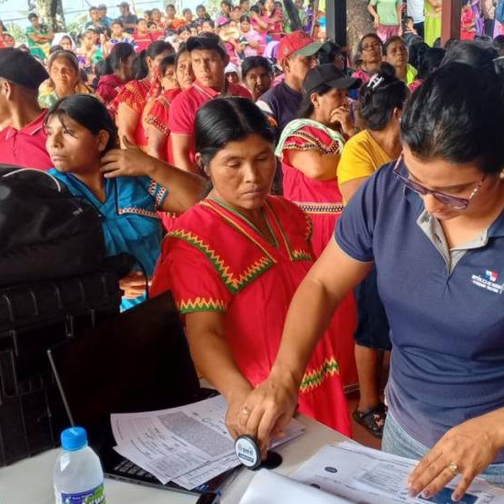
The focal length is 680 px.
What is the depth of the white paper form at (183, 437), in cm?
122.7
